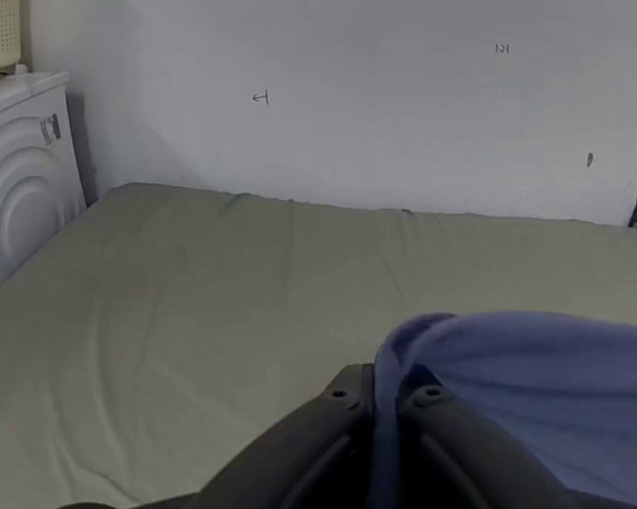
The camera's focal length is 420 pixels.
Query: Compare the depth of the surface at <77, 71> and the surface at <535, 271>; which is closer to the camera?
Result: The surface at <535, 271>
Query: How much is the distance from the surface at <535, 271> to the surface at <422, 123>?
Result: About 0.492 m
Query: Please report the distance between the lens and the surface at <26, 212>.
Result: About 0.964 m
